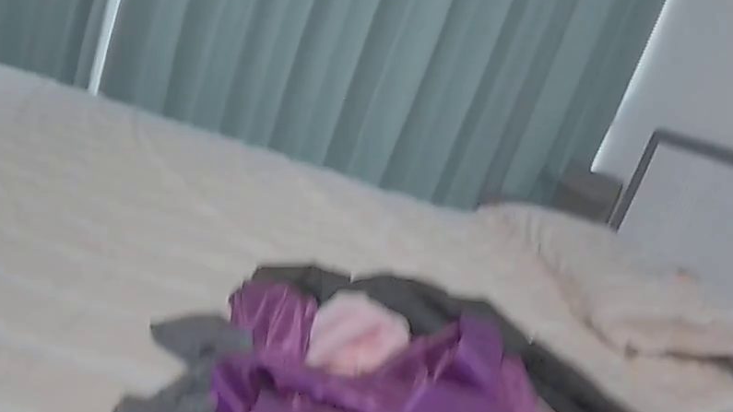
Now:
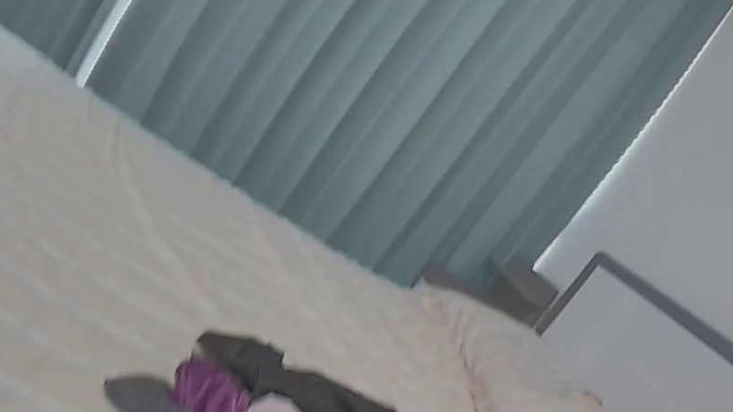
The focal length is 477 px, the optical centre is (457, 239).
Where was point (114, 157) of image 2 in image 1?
[135, 141]
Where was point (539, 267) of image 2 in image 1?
[598, 166]
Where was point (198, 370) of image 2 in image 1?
[254, 291]
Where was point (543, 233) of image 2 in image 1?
[593, 130]
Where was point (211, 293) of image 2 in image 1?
[260, 234]
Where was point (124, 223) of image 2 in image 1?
[155, 190]
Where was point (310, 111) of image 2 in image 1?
[324, 62]
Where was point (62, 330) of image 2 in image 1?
[96, 287]
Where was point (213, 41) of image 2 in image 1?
[209, 21]
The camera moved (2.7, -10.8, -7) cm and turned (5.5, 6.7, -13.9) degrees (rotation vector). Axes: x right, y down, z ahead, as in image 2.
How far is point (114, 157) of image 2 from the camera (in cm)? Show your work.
Match in image 1: (135, 141)
Lens distortion: too large to triangulate
Depth by eye ≈ 84.4 cm
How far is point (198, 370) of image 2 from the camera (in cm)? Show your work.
Match in image 1: (254, 291)
Lens distortion: too large to triangulate
Depth by eye ≈ 47.1 cm
